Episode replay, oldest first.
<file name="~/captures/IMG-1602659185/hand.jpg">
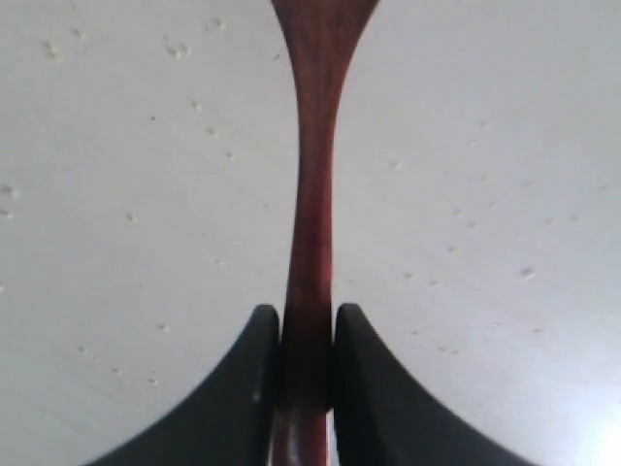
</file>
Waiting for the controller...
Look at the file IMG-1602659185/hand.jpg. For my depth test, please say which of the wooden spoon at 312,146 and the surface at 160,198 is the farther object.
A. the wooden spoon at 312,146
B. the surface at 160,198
B

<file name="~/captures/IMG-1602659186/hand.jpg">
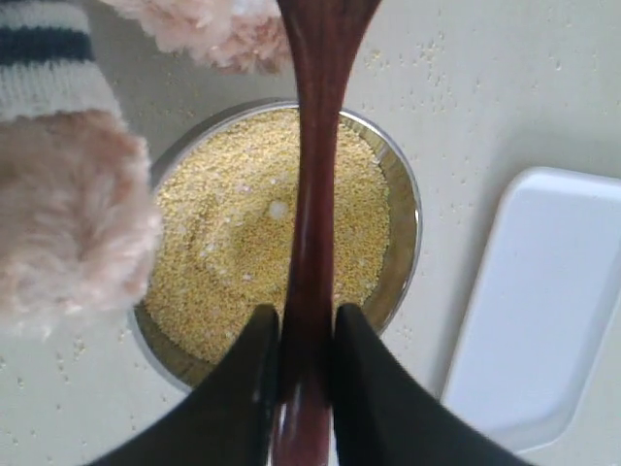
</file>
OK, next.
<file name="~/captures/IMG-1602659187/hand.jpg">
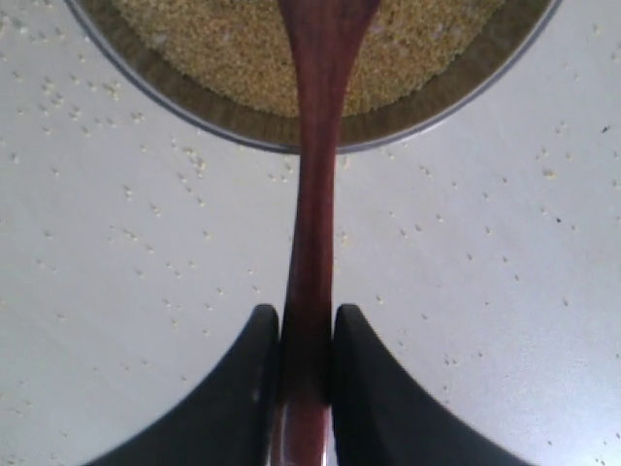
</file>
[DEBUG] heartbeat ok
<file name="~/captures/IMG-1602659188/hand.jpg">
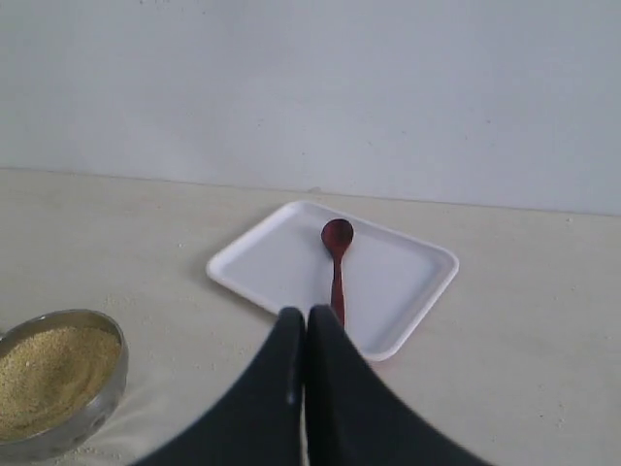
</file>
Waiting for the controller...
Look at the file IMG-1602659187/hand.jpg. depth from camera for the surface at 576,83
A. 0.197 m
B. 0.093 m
A

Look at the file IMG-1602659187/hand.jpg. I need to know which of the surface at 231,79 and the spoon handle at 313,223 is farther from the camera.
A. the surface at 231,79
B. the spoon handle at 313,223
A

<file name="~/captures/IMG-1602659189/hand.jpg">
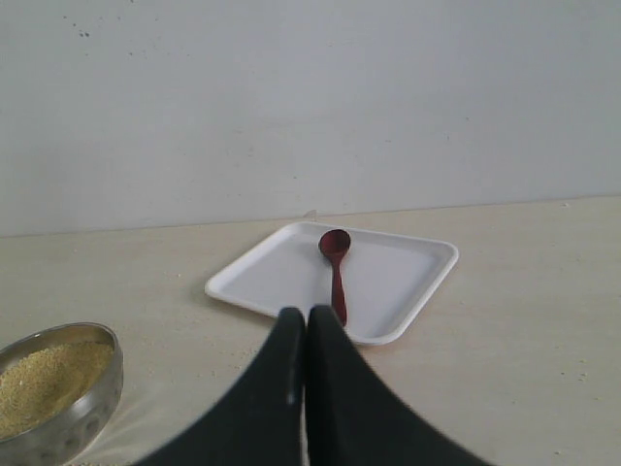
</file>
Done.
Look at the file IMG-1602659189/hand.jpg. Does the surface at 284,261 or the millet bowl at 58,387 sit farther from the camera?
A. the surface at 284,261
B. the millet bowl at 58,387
A

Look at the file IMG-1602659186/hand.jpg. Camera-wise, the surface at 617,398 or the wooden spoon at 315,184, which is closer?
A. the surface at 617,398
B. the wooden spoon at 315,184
B

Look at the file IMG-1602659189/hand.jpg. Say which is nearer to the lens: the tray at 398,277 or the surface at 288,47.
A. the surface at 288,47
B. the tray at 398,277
B

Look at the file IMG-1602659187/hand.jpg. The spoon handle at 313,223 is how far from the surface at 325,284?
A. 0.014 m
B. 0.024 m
A

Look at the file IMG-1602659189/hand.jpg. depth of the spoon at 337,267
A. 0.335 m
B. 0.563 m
B

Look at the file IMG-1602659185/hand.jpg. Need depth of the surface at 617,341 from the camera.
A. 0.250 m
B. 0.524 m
A

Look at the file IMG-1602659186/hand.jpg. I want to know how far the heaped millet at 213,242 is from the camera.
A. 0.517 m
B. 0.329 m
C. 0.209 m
C

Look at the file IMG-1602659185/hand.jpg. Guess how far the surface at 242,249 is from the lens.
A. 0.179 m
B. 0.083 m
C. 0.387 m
A

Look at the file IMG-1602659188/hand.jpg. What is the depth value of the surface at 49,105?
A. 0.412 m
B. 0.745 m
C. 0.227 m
B

